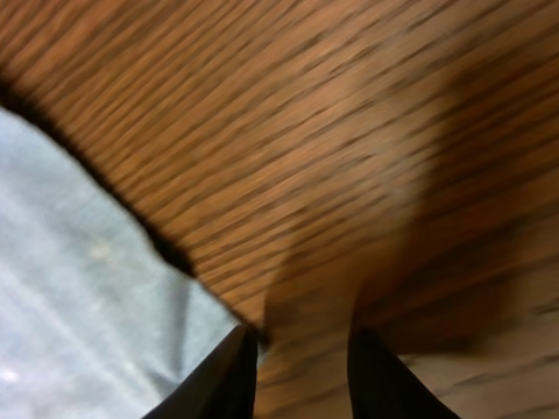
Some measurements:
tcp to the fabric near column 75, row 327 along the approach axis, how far Around 0.033 m to go.
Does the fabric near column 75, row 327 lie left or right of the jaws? For the fabric near column 75, row 327, it's left.
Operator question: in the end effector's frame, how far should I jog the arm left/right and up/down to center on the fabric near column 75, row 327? It's 0.082 m left and 0.025 m down in the gripper's frame.
